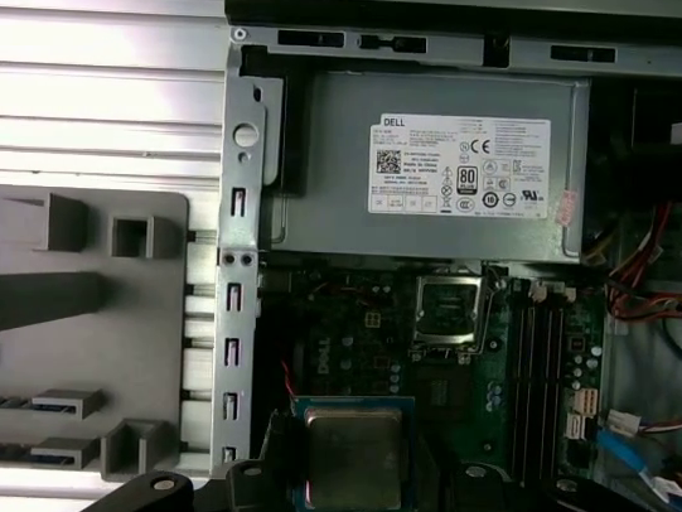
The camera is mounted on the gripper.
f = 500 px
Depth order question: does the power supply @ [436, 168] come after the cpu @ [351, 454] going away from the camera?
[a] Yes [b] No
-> a
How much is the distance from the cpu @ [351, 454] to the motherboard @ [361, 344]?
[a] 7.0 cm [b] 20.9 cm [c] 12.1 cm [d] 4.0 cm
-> b
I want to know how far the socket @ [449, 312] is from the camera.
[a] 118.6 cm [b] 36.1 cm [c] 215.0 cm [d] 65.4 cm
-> b
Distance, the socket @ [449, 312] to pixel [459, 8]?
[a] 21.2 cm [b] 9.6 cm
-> a
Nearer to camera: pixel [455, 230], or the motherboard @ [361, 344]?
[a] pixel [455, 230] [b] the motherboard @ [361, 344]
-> a
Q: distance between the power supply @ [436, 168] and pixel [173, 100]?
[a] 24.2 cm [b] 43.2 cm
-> a
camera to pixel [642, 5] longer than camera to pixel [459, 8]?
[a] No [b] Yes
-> b
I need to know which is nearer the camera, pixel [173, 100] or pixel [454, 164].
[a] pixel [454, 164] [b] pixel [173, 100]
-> a
